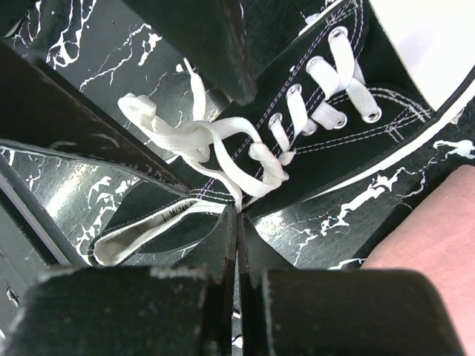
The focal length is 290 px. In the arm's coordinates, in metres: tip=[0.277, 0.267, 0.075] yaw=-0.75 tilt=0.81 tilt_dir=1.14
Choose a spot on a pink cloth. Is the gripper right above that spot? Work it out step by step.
Pink cloth: at (433, 244)
Going straight down, the gripper lands at: (255, 206)
Error right in the picture ≈ 0.100 m
Error up in the picture ≈ -0.018 m
Picture right, in the arm's axes = (cos(yaw), sin(yaw)) = (cos(-0.75), sin(-0.75)) = (0.732, -0.682)
Picture up, in the arm's axes = (-sin(yaw), cos(yaw)) = (0.682, 0.732)
Move = error right × picture right + error up × picture up = 0.100 × (0.732, -0.682) + (-0.018) × (0.682, 0.732) = (0.061, -0.081) m
Target = tip + move = (0.277, 0.267) + (0.061, -0.081) = (0.338, 0.186) m
Distance to move = √(0.061² + (-0.081)²) = 0.101 m
Lined up (within 0.02 m)? 0.101 ≥ 0.02, so no
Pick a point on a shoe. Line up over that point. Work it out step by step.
Shoe: at (367, 84)
Going straight down, the gripper lands at: (255, 206)
Error right in the picture ≈ 0.061 m
Error up in the picture ≈ 0.066 m
Picture right, in the arm's axes = (cos(yaw), sin(yaw)) = (cos(-0.75), sin(-0.75)) = (0.732, -0.682)
Picture up, in the arm's axes = (-sin(yaw), cos(yaw)) = (0.682, 0.732)
Move = error right × picture right + error up × picture up = 0.061 × (0.732, -0.682) + 0.066 × (0.682, 0.732) = (0.090, 0.007) m
Target = tip + move = (0.277, 0.267) + (0.090, 0.007) = (0.367, 0.274) m
Distance to move = √(0.090² + 0.007²) = 0.090 m
Lined up before moving (within 0.02 m)? 0.090 ≥ 0.02, so no
